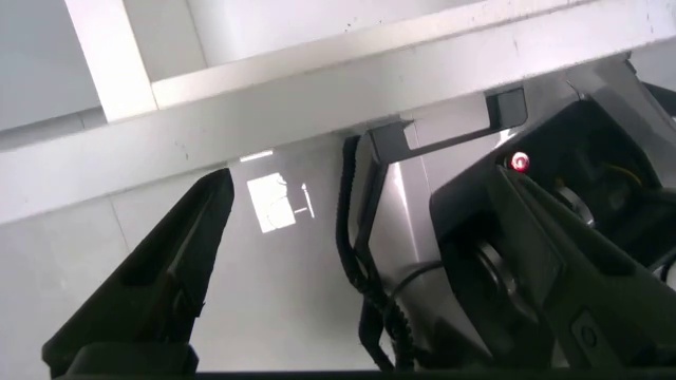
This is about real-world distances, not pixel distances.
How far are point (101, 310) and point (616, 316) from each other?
10.9 centimeters

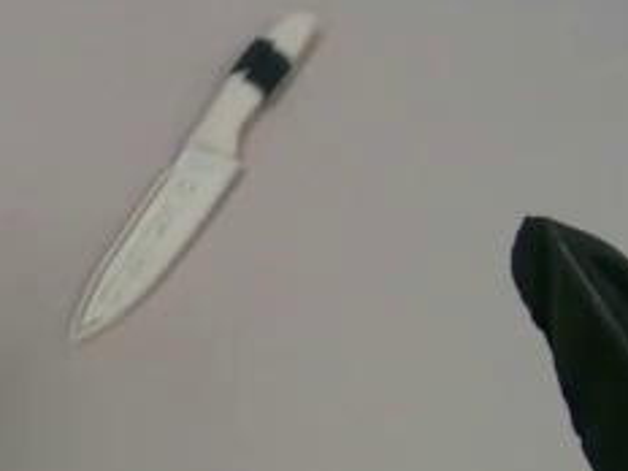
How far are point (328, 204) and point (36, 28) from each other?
18.2 centimeters

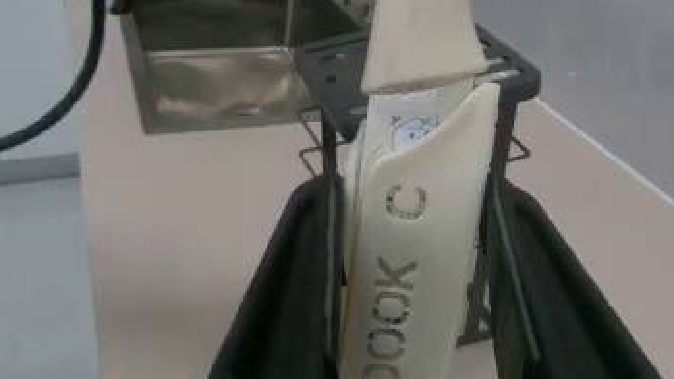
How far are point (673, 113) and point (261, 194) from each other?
44.1 centimeters

